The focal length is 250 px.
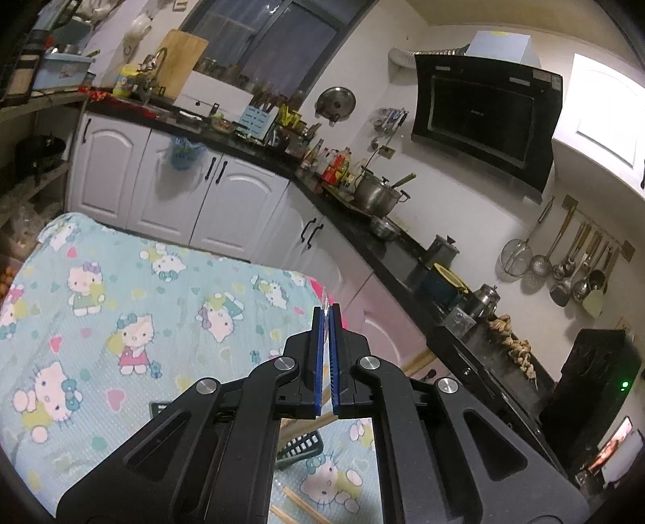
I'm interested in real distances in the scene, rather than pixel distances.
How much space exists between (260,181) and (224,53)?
43.18 inches

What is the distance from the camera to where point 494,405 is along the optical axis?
0.090m

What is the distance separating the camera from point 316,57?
1.488 meters

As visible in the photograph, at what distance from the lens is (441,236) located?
1.178 metres

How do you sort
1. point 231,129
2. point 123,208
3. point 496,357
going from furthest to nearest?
point 231,129 > point 123,208 > point 496,357

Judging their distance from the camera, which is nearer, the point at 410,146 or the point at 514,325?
the point at 514,325

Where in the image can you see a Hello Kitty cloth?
(121, 306)

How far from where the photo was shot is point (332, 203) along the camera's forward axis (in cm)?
109.7

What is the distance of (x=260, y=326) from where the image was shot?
49.0cm

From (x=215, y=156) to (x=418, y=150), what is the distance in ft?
3.929

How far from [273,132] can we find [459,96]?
4.079 feet

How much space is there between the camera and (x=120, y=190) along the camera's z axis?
944 millimetres

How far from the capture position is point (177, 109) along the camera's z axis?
1224 millimetres

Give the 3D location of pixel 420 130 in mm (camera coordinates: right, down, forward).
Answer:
(589, -758, 1274)

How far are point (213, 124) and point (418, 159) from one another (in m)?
1.303

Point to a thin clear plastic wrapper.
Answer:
(325,300)

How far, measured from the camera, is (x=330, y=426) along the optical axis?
1.179 ft

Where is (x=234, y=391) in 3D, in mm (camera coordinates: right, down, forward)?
(-28, 43, 67)
